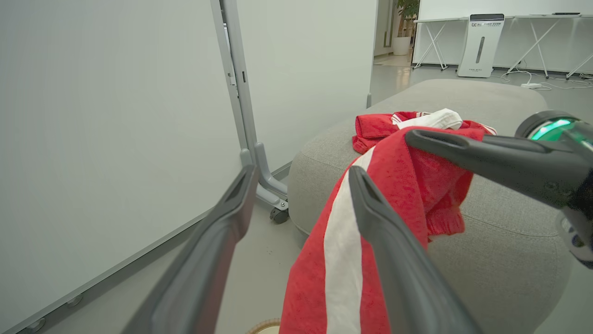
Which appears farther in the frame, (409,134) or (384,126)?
(384,126)

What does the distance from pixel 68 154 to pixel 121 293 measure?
406mm

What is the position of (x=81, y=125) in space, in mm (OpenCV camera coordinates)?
(-468, -75, 472)

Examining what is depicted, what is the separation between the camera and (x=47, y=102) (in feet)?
1.385

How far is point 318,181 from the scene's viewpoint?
0.519m

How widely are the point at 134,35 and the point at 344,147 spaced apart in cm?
54.9

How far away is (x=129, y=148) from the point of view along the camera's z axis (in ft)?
1.816

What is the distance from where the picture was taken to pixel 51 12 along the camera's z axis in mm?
390

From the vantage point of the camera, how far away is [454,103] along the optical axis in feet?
2.355

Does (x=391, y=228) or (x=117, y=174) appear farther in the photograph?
(x=117, y=174)

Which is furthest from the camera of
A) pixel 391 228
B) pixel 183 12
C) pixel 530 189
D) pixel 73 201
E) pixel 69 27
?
pixel 183 12

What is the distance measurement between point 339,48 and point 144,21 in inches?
32.67

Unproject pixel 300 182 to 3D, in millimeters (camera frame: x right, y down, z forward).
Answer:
(11, 56, 564)

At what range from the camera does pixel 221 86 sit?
69.6 cm

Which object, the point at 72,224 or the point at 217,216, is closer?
the point at 217,216

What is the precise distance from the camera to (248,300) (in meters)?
0.571

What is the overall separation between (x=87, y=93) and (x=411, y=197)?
2.093 feet

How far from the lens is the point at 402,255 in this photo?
6.3 cm

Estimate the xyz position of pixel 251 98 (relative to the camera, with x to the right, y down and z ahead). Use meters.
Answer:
(-0.158, -0.215, 0.792)

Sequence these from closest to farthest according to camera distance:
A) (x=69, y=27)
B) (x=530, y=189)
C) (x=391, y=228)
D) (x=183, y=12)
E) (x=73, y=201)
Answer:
(x=391, y=228) < (x=530, y=189) < (x=69, y=27) < (x=73, y=201) < (x=183, y=12)

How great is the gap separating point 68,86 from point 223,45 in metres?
0.392

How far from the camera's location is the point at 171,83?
23.20 inches

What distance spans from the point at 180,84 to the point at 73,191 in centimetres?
35.5
